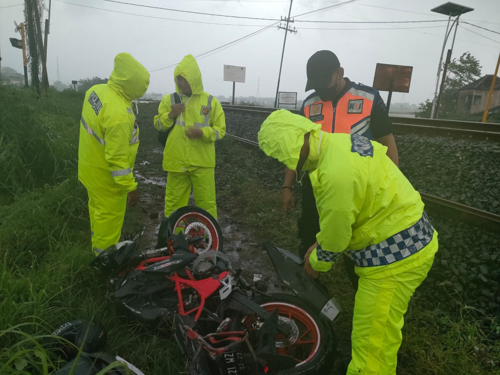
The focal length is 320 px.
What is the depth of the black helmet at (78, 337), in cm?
198.9
